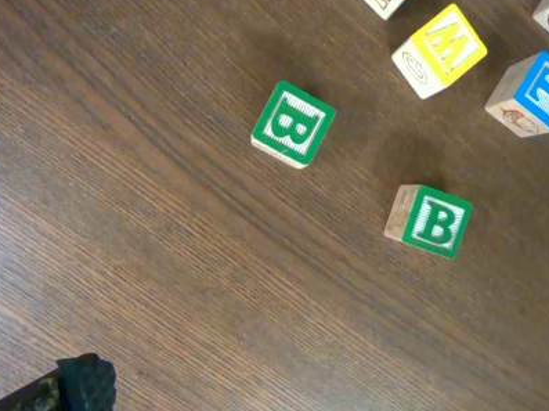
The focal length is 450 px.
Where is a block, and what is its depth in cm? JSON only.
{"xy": [443, 50], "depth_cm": 21.6}
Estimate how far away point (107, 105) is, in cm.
21.9
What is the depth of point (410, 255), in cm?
25.1
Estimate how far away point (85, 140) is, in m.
0.218
